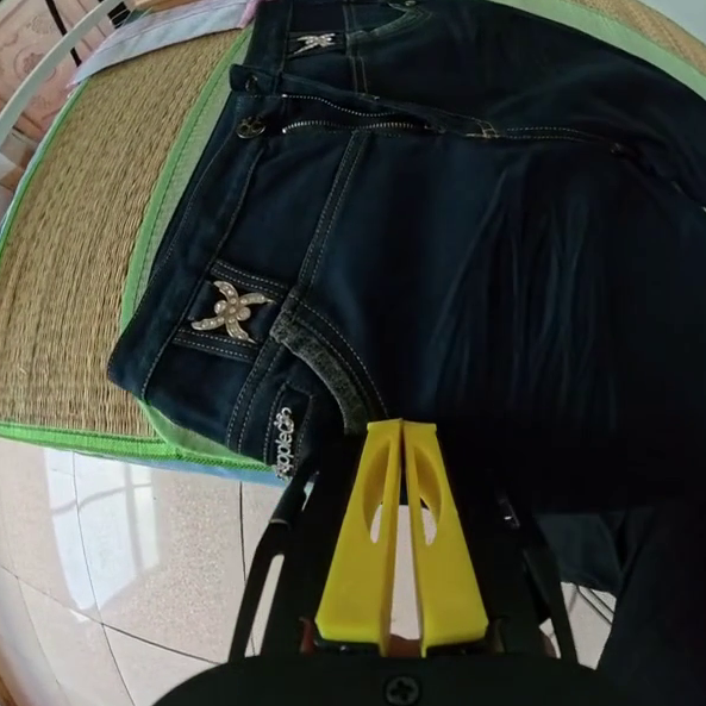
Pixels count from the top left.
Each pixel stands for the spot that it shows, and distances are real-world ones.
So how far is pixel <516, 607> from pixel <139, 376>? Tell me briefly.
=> Just about 204 mm.
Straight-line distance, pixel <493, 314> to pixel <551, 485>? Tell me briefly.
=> Around 97 mm.
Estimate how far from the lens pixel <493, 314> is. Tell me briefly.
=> Close to 170 mm.
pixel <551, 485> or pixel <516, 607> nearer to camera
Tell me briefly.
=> pixel <516, 607>
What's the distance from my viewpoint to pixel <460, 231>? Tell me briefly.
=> 181 mm.
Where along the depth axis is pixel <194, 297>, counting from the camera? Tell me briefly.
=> About 184 mm.
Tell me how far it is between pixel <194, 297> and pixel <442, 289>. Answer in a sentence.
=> It comes to 137 mm.
